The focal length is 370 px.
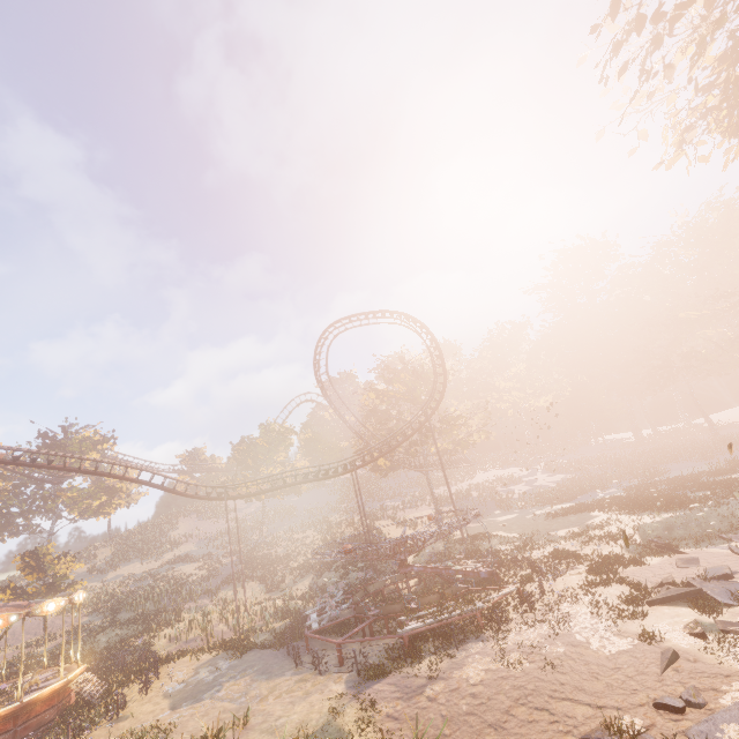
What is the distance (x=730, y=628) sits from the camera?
1130 cm

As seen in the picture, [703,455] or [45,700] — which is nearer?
[45,700]

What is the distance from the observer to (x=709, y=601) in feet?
41.6

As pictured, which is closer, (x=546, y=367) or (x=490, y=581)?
(x=490, y=581)

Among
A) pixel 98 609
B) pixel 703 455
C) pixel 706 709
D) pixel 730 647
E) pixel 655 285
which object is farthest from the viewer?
pixel 655 285

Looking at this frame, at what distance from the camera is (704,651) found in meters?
10.6

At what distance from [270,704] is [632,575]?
16.6 m

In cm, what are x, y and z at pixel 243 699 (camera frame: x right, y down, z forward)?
(-503, 1312, 1471)

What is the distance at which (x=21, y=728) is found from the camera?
16.5 meters

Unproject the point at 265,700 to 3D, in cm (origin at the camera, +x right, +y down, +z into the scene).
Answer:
(-403, 1274, 1423)

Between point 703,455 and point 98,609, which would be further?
point 703,455

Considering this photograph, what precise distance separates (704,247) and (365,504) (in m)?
67.3

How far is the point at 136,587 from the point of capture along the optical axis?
4088 centimetres

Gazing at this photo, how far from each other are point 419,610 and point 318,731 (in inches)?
294

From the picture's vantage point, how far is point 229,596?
34.3 meters

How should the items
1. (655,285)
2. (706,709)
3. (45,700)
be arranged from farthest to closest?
(655,285) → (45,700) → (706,709)

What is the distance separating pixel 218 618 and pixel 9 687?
11.4m

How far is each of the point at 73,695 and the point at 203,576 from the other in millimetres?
22273

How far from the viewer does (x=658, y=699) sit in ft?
29.8

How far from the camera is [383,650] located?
15625 millimetres

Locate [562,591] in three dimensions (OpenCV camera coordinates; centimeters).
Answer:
(885, 1017, 1691)

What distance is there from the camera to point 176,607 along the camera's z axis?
31172mm

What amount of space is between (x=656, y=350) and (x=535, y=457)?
2676cm
